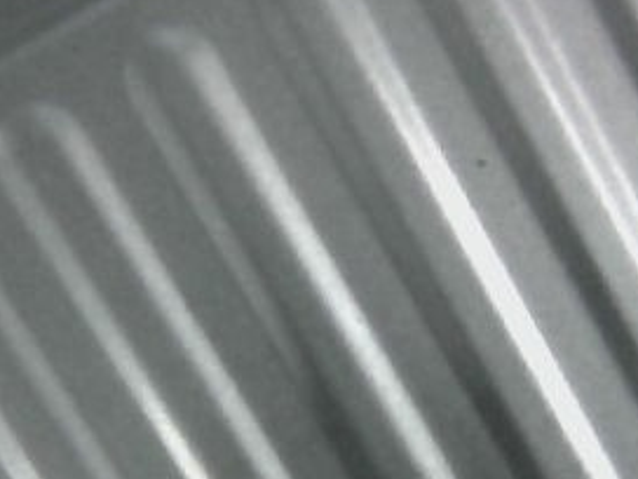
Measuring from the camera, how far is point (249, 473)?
0.152 meters

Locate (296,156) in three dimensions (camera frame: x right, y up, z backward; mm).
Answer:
(-3, 11, -151)

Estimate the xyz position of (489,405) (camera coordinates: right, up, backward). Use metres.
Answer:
(0.024, -0.023, -0.152)

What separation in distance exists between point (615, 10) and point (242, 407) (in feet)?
0.245

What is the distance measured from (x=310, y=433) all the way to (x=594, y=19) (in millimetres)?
69

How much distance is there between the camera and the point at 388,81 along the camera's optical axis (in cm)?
15.1

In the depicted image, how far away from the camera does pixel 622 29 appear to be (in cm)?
15.2

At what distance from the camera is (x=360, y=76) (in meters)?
0.151

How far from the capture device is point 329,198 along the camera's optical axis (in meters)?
0.151

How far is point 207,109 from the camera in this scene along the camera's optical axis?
151 mm

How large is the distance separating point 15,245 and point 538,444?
7.8cm

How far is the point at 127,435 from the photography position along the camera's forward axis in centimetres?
15.1

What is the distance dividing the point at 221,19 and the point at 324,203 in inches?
1.10

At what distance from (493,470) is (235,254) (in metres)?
0.048

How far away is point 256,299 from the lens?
151mm

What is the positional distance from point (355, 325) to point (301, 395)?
0.012 m

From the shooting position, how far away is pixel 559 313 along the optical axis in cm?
15.2

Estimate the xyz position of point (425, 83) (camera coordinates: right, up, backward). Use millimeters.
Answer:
(15, 21, -151)
